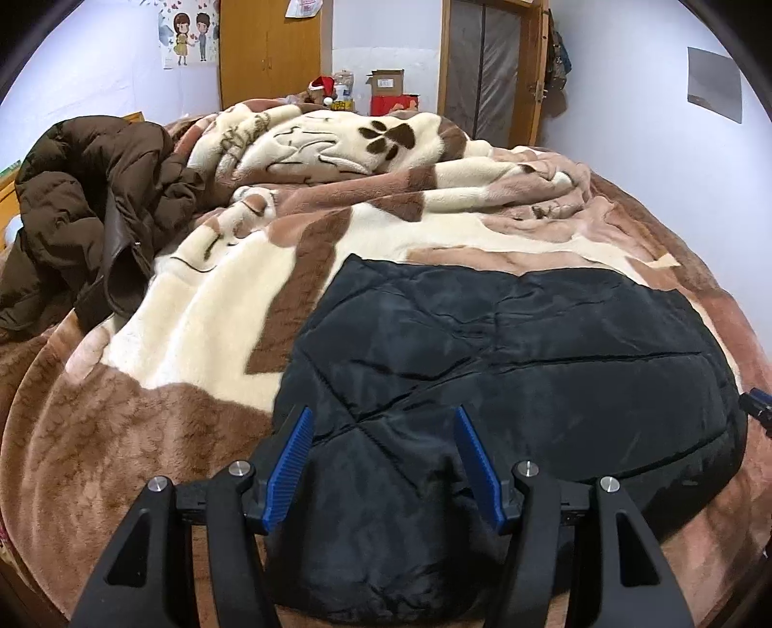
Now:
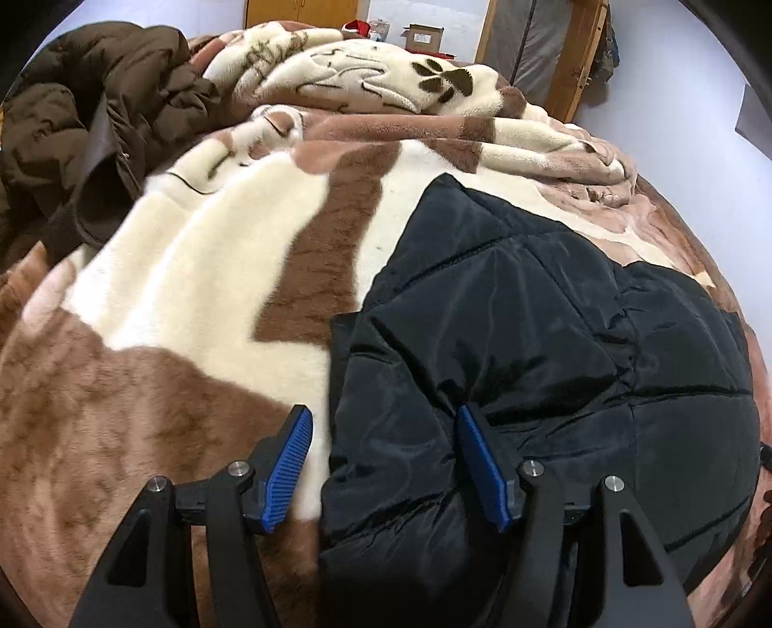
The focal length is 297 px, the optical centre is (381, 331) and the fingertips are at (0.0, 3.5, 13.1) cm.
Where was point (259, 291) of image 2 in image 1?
[248, 341]
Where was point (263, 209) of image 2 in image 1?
[248, 281]
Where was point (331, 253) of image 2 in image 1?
[297, 310]
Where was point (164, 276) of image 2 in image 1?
[182, 336]
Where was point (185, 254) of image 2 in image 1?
[195, 320]
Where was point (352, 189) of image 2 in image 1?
[314, 256]
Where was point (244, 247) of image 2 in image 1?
[236, 311]
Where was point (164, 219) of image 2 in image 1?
[175, 294]
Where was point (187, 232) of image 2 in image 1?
[194, 304]
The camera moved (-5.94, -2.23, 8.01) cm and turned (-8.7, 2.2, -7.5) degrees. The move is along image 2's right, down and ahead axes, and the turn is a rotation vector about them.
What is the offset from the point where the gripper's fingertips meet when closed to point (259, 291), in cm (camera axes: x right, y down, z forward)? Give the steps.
Match in image 1: (248, 341)
Lens distortion: too large to triangulate
Depth by eye ~ 20.3 cm
Right of the camera ~ -8.9 cm
Down from the camera ~ -2.9 cm
Offset = (right, down, depth) - fingertips = (-8.9, -2.9, 20.3) - (0.0, 3.5, 13.1) = (-8.9, -6.4, 7.2) cm
Would the fingertips close on that exact spot? no
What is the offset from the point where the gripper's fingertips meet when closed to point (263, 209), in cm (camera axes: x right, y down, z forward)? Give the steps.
Match in image 1: (248, 281)
Lens distortion: noticeable, but triangulation still works here
Corrected for the turn = (248, 281) rotated by (8.7, -2.2, 7.5) degrees = (239, 213)
Shift in x = 239 - 263 = -24 px
Pixels from centre = 239 - 381 = -142 px
Depth = (focal length * move right - pixels from centre * move ahead) / shift = (297 * (-5.94) - (-142) * 8.01) / (-24) = (-1764.18 - (-1137.42)) / (-24) = -626.76 / (-24) = 26.1 cm
Right of the camera ~ -11.7 cm
Down from the camera ~ -12.1 cm
Offset = (right, down, depth) - fingertips = (-11.7, -12.1, 26.1) - (0.0, 3.5, 13.1) = (-11.7, -15.6, 13.0) cm
Would the fingertips close on that exact spot? no
